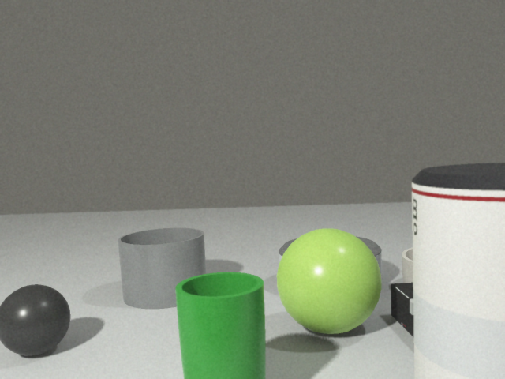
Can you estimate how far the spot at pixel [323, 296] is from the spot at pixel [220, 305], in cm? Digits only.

9.9

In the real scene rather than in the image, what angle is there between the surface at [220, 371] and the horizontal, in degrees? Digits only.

88

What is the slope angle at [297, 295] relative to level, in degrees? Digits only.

90

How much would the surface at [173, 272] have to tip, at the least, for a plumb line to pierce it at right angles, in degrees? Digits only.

89

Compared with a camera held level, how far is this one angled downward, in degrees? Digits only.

6

